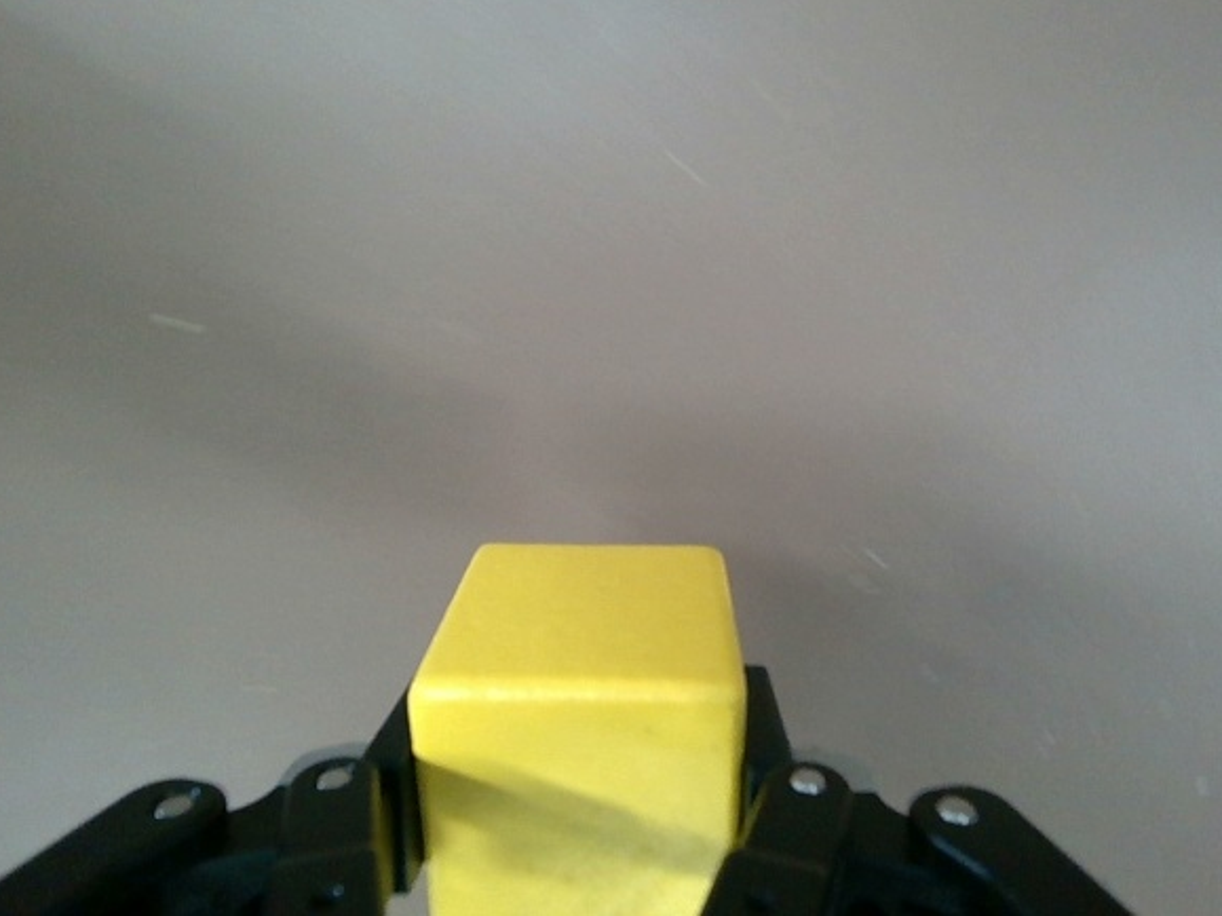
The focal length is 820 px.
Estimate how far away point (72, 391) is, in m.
0.300
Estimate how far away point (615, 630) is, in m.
0.140
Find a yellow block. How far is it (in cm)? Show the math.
Pixel: (579, 689)
Opposite edges: (412, 730), (741, 730)
Apparent size = 741 - 412 = 329 px
Actual size ≈ 5.0 cm
Distance = focal length * actual size / apparent size = 820 * 5.0 / 329 = 12.5 cm
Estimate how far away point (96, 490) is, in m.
0.309
